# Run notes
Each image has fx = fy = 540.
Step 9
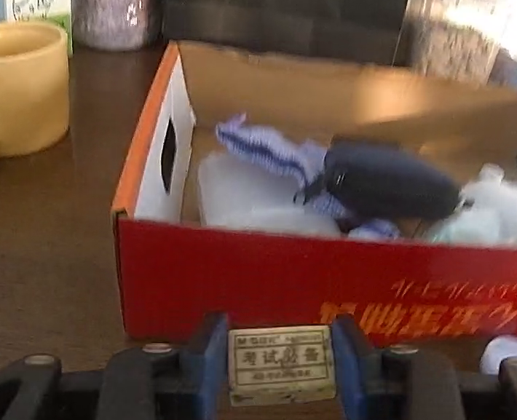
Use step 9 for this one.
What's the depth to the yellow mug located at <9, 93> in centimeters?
33.9 cm

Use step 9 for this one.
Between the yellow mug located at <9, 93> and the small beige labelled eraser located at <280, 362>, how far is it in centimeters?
29.7 cm

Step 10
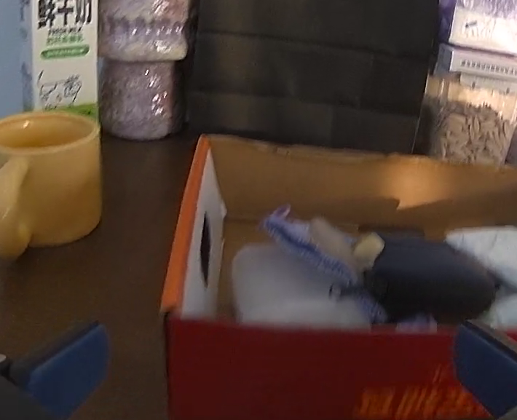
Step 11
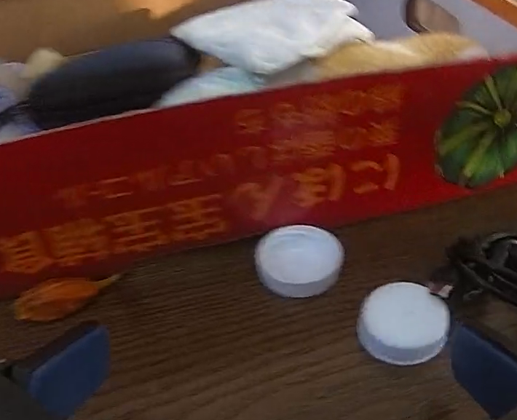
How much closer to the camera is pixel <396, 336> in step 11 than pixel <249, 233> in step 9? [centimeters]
4.3 cm

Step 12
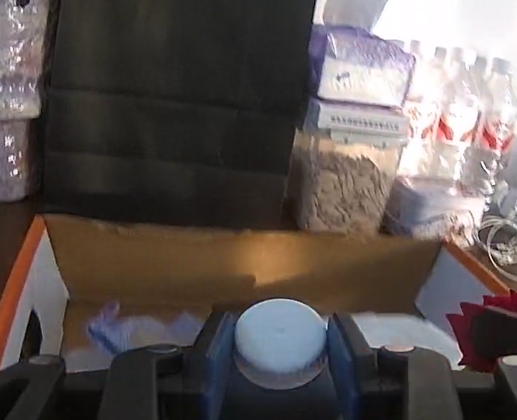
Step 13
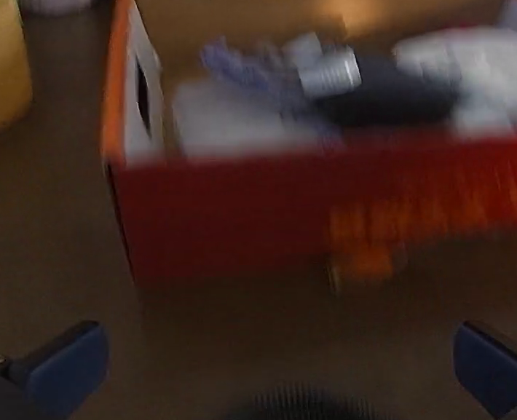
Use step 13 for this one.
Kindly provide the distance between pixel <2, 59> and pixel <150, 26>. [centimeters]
11.3 cm

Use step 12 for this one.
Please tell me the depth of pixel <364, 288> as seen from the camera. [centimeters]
44.5 cm

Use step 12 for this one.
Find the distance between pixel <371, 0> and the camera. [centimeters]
52.1 cm

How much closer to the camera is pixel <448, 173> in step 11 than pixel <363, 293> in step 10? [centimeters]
6.5 cm

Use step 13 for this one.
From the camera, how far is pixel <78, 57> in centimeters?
44.0 cm

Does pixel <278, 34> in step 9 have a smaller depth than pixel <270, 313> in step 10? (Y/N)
N

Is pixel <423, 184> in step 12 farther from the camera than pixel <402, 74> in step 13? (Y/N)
Y

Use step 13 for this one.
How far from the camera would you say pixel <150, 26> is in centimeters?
38.5 cm

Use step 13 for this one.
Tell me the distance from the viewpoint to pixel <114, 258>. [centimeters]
25.7 cm

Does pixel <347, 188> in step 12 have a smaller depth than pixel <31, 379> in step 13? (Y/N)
N

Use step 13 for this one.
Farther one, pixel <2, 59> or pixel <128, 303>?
Pixel <2, 59>

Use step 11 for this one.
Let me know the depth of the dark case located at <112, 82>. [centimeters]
20.7 cm

